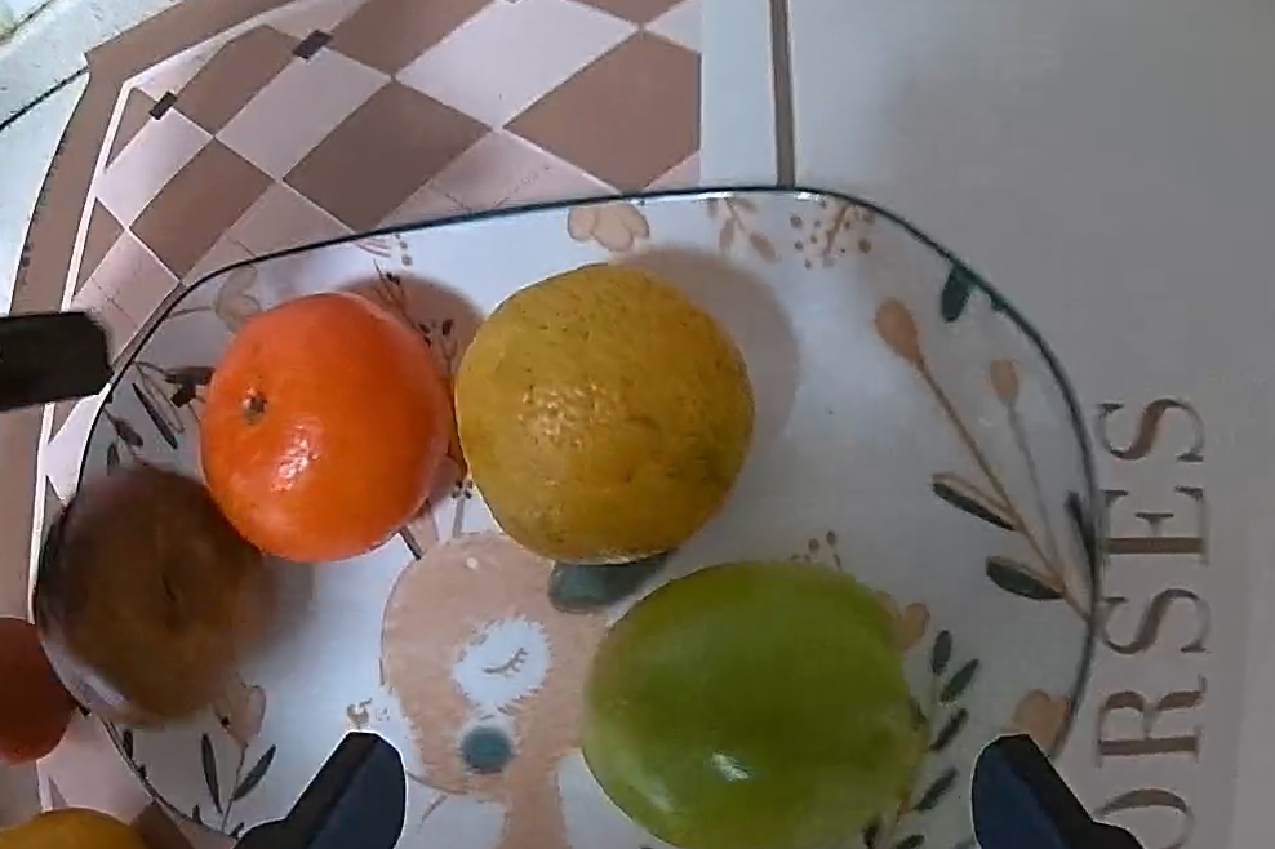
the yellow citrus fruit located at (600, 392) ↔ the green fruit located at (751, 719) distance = 5.9 centimeters
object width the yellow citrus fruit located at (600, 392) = 5.2 centimeters
